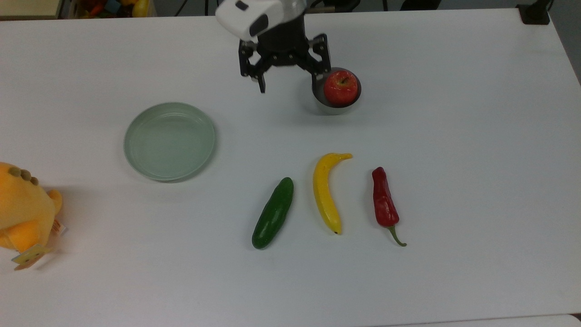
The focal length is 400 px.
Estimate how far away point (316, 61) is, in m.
0.68
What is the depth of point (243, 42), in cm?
64.3
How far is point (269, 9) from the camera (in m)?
0.53
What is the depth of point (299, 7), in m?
0.55
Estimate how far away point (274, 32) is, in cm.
57.6
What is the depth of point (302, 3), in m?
0.55
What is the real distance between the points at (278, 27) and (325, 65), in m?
0.12
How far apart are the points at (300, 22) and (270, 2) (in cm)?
7.8
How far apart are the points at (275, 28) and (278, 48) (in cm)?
3.7
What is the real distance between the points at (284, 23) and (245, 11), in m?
0.07
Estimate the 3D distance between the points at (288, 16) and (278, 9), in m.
0.02
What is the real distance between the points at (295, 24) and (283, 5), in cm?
4.7
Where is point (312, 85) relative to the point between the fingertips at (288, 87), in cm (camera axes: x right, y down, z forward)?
4.3, 0.1, -2.1
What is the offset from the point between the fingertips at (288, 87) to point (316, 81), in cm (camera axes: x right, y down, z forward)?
4.9, -0.6, -2.4
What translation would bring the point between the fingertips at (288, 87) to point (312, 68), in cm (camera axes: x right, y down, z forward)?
4.1, -2.0, -5.5
